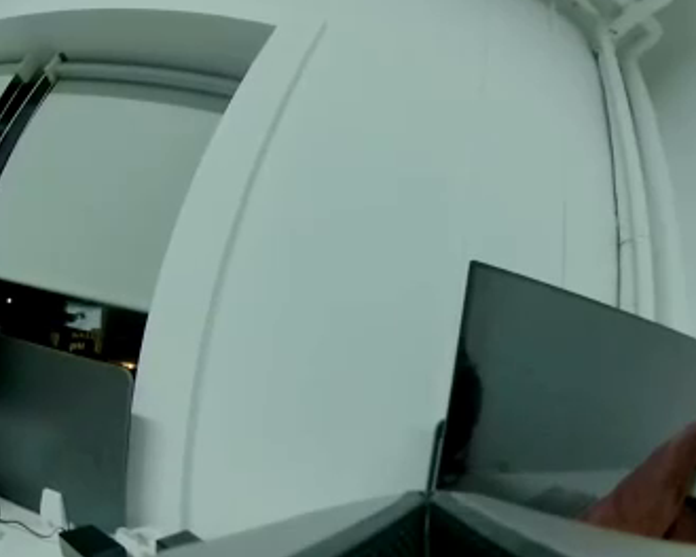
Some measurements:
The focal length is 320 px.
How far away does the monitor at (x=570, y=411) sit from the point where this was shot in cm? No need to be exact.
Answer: 34 centimetres, roughly.
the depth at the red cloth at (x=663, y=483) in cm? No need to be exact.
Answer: Around 10 centimetres.
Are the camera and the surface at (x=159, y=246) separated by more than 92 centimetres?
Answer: No
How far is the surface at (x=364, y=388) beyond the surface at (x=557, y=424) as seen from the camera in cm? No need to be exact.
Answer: 21 centimetres.
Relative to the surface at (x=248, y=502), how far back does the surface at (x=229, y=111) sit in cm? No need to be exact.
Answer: by 16 centimetres
